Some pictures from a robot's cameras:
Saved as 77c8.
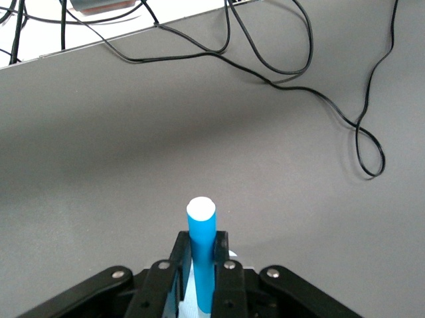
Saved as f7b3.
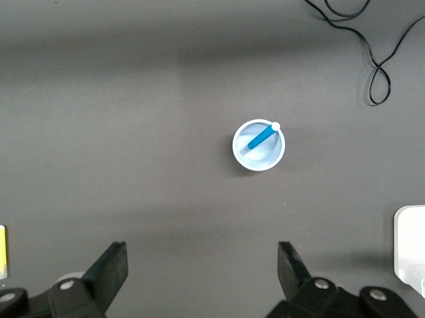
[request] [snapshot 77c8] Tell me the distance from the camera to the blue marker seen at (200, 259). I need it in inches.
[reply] 6.1
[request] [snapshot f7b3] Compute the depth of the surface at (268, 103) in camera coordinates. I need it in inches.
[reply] 21.1
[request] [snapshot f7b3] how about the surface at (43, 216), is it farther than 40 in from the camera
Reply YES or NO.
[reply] NO
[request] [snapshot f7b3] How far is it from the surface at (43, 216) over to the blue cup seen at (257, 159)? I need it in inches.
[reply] 20.6
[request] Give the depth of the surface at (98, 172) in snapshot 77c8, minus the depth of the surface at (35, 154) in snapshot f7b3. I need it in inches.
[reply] -10.0
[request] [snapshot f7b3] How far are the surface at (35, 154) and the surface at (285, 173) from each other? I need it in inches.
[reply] 22.4
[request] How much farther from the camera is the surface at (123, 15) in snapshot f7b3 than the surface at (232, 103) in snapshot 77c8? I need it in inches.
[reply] 6.8
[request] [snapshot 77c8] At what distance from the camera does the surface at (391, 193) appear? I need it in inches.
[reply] 13.7
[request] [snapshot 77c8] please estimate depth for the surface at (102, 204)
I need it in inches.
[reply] 12.9
